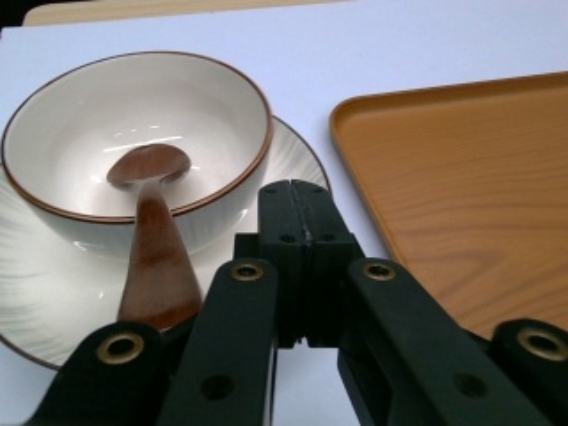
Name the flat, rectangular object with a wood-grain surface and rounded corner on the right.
A wooden tray.
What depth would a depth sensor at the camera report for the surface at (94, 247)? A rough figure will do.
Its depth is about 6 inches.
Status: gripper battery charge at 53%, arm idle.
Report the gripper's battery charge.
53%
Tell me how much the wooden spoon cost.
Can't tell from the photo.
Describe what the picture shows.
A black gripper is held over a white table with a brown-rimmed white bowl on a plate, a dark wooden spoon resting in the bowl, and a wood-grain tray to the right.
